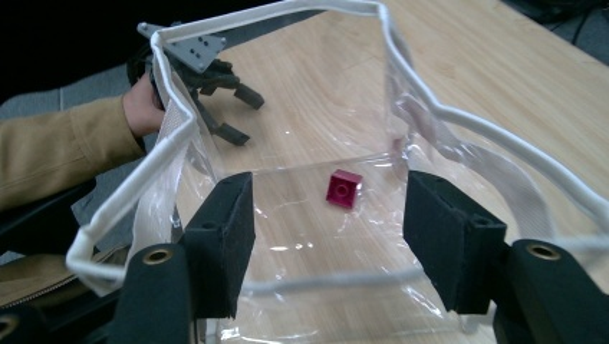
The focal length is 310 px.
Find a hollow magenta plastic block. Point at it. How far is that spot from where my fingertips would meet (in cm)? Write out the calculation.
Where the fingertips would meet: pixel (328, 190), depth ≈ 11.2 cm
Hollow magenta plastic block: pixel (345, 181), depth ≈ 35.1 cm
Forward = object depth − fingertip depth = 35.1 − 11.2 = 23.9 cm
Right of the fingertips ≈ 3.8 cm
Down from the fingertips ≈ 0.4 cm
Total distance = √(forward² + right² + down²) = √(23.9² + 3.8² + 0.4²) = 24.2 cm
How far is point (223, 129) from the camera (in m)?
0.395
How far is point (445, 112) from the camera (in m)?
0.166
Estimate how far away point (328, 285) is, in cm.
31.2
